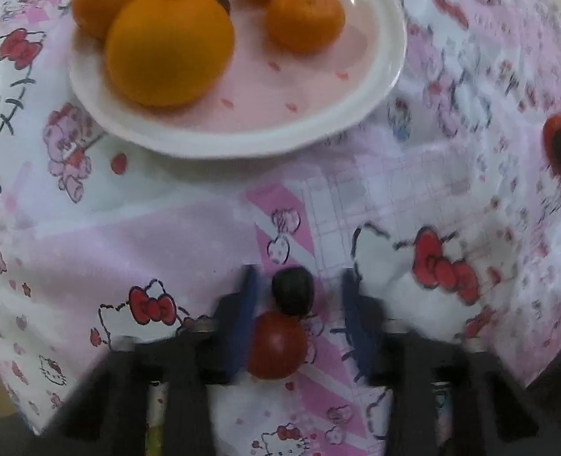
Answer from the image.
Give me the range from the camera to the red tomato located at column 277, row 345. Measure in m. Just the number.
0.108
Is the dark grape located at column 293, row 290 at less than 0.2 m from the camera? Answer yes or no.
Yes.
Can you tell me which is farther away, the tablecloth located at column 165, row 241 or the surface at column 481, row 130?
surface at column 481, row 130
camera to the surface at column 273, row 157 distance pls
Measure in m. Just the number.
0.126
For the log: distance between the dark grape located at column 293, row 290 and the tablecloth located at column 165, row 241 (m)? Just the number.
0.062
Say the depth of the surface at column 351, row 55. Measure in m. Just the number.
0.131
